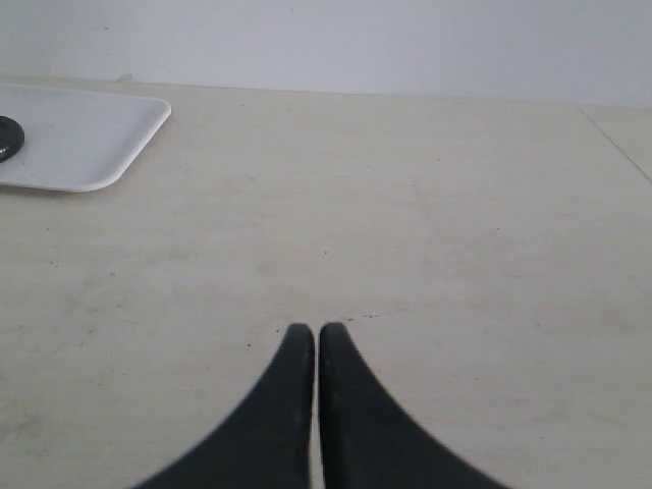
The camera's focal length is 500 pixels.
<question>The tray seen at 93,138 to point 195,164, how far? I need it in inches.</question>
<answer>4.8</answer>
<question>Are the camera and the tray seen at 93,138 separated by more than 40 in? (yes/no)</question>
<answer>No.</answer>
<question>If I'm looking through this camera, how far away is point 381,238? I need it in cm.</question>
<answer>41.4</answer>
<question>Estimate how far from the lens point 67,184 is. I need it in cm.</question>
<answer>44.8</answer>
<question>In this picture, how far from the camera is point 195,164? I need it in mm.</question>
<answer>497</answer>
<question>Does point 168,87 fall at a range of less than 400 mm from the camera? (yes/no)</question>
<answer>No.</answer>
